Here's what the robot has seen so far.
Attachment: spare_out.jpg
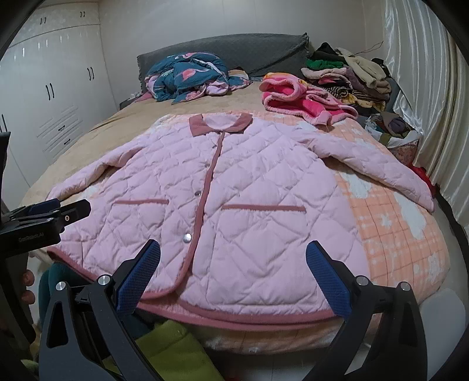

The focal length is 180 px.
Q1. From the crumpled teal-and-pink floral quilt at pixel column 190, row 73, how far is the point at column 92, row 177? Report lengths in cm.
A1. ~112.5 cm.

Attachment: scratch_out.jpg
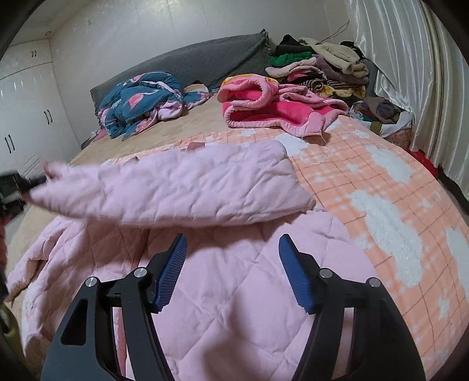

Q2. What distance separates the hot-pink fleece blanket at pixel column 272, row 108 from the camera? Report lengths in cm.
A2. ~57.2 cm.

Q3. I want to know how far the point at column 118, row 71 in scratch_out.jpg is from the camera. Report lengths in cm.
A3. ~151.0 cm.

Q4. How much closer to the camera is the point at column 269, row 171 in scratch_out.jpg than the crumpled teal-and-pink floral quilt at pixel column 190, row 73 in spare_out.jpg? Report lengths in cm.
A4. 93.3 cm.

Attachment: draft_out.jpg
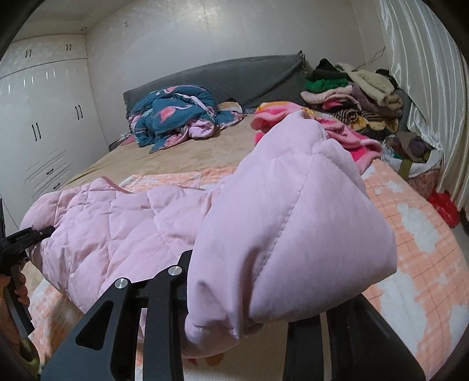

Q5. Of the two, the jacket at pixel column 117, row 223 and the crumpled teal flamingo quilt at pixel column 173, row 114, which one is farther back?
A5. The crumpled teal flamingo quilt.

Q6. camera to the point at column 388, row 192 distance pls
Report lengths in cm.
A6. ~33.2 cm.

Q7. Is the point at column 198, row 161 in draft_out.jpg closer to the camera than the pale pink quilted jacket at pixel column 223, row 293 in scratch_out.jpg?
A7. No.

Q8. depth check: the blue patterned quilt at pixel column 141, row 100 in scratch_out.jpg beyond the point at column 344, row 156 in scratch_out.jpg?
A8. Yes.

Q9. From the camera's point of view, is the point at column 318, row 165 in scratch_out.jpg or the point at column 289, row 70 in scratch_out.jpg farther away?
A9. The point at column 289, row 70 in scratch_out.jpg.

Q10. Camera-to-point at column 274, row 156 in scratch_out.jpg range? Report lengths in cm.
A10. ~22.5 cm.

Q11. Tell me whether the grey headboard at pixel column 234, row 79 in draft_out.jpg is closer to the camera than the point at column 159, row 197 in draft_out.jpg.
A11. No.

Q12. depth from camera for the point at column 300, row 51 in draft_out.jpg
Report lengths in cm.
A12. ~140.5 cm.

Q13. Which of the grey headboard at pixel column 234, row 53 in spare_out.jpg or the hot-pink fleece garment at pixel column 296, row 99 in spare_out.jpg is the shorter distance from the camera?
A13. The hot-pink fleece garment.

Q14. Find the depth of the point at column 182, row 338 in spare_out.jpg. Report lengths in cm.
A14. ~19.0 cm.

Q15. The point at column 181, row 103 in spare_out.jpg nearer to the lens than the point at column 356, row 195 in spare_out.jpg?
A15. No.

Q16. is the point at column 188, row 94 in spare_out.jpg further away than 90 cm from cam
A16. Yes.

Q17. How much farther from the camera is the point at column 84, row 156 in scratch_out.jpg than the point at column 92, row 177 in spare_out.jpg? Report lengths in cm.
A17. 58.0 cm.

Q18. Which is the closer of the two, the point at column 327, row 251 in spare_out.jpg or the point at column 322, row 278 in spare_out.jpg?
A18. The point at column 322, row 278 in spare_out.jpg.

